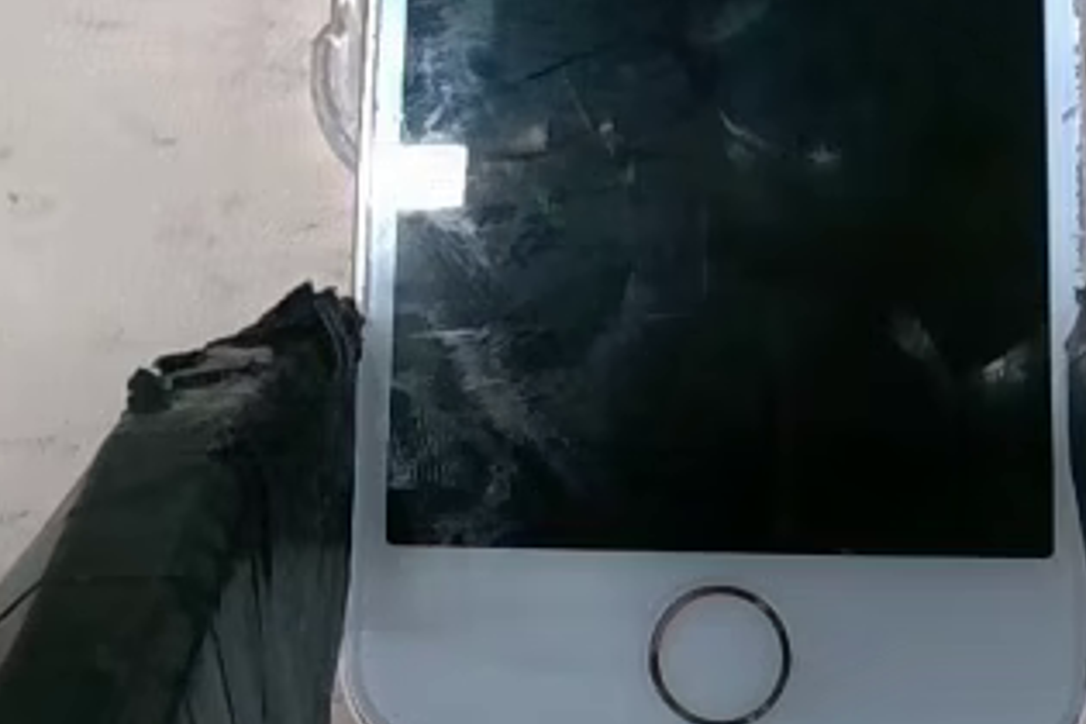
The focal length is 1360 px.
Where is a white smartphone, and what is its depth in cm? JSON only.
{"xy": [718, 246], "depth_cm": 10.1}
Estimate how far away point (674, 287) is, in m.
0.101
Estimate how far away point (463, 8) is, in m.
0.105
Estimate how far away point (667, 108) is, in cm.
10.3
